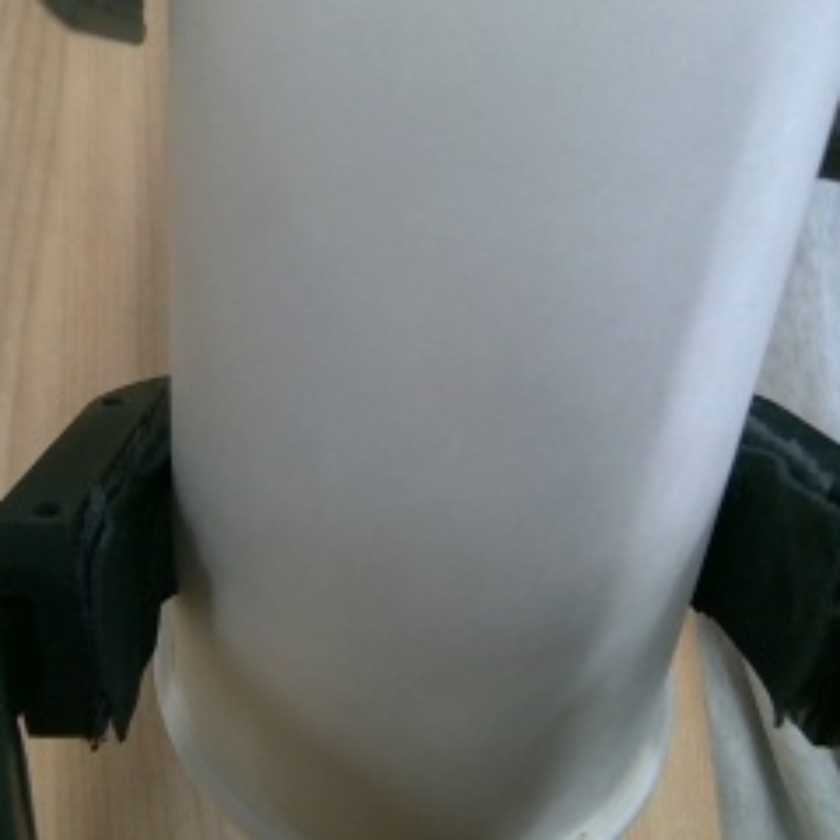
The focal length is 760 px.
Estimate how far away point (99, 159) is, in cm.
16.5
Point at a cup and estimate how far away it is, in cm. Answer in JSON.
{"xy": [446, 435], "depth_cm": 6.3}
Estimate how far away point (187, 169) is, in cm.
6.7
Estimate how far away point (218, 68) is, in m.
0.06
